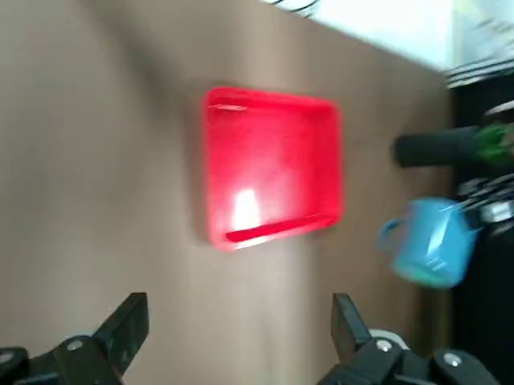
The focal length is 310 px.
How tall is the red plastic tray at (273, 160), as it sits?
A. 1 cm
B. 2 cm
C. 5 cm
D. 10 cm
C
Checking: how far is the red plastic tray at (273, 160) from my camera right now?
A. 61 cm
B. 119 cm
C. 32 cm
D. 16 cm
A
